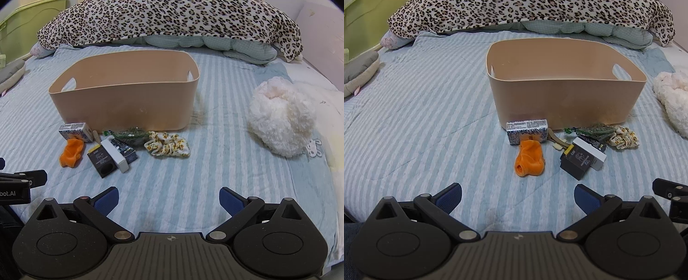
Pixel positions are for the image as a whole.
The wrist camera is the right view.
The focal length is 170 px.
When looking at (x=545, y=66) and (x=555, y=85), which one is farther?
(x=545, y=66)

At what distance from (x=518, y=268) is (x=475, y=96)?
1.244 feet

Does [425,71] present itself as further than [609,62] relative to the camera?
Yes

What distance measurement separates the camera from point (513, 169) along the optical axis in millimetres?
267

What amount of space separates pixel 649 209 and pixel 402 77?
26.02 inches

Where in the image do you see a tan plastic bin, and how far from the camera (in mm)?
(566,101), 253 mm

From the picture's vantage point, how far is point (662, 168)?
9.81 inches

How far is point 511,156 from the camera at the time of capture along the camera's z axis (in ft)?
0.93

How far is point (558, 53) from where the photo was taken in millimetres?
380

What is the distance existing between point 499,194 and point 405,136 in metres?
0.24

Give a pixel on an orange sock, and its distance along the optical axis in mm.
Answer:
(529,158), 259 mm

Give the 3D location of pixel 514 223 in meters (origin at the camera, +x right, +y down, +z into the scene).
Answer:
(-0.002, 0.115, 0.219)

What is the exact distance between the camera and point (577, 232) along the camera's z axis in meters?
0.06

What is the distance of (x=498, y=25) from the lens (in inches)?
26.45

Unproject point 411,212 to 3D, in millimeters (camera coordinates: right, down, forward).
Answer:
(-62, 42, 81)

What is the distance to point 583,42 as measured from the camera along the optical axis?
1.172 ft

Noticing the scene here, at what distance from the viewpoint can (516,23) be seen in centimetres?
67.0

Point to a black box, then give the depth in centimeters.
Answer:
[577,160], 24.0 centimeters

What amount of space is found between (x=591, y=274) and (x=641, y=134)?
372 millimetres

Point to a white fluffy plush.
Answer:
[679, 104]

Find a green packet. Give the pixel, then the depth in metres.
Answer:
[594,130], 0.268 metres

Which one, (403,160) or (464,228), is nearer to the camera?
(464,228)

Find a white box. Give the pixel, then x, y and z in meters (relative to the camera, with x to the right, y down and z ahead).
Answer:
[590,150], at (0.116, 0.016, 0.249)
